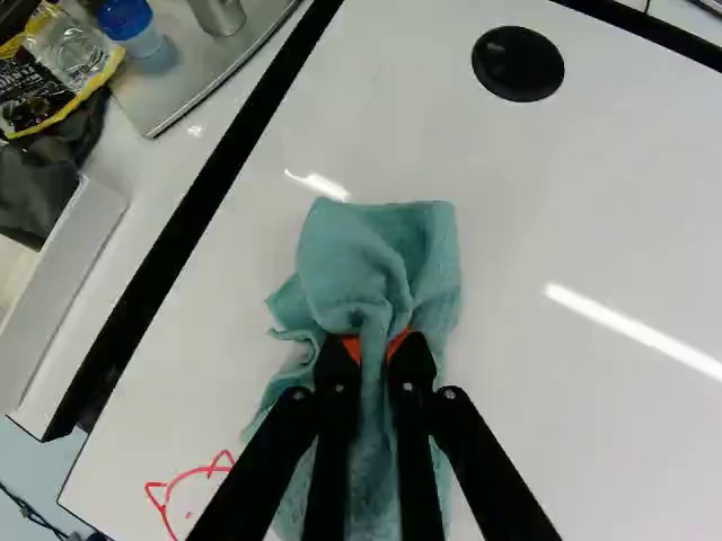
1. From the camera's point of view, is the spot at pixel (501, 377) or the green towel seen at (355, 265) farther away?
spot at pixel (501, 377)
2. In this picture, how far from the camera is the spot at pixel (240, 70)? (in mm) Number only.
315
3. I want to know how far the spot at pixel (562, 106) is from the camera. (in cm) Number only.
24.5
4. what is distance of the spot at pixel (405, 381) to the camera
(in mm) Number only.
130
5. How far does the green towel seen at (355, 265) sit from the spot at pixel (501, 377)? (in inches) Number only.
5.6
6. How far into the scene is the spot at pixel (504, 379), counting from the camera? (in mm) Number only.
202
